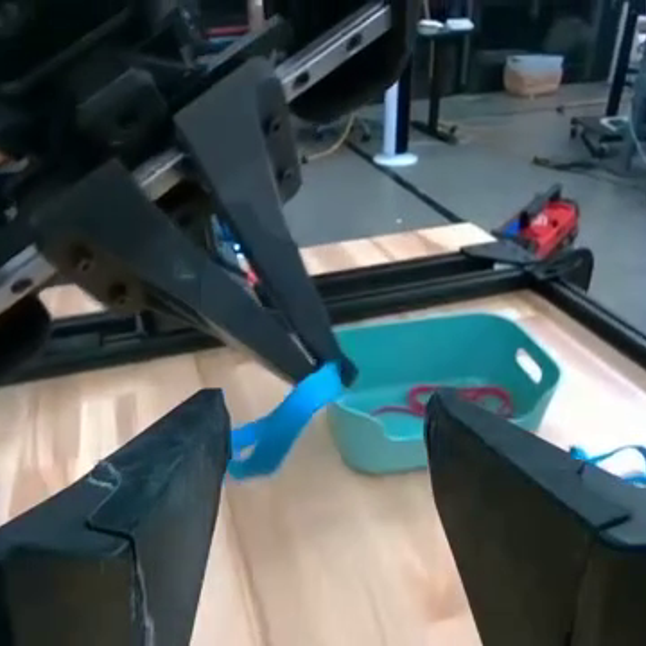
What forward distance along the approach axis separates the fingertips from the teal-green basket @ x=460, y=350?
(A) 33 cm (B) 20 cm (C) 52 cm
(A) 33 cm
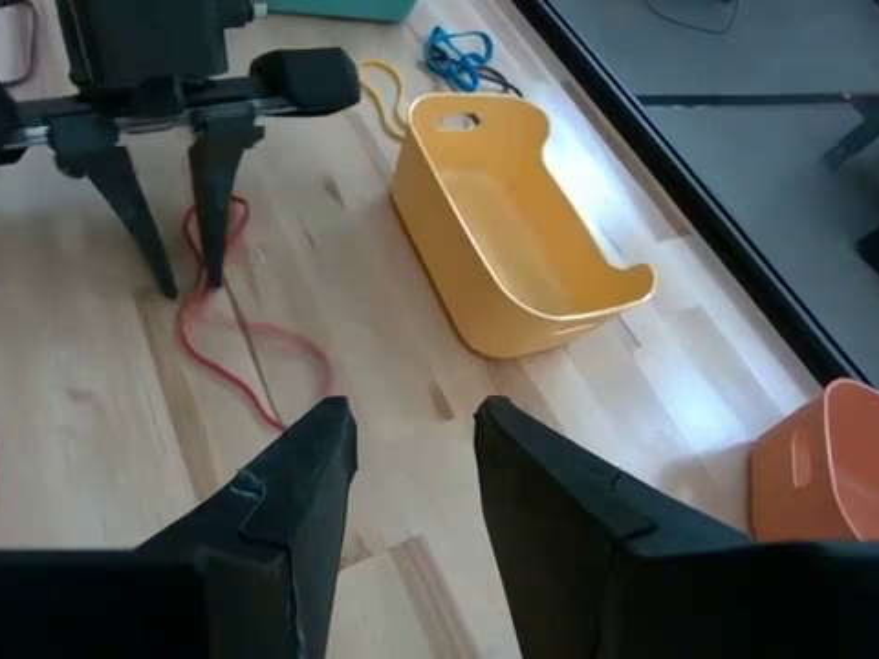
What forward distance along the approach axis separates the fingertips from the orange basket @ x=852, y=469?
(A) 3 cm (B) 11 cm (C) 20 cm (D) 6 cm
(C) 20 cm
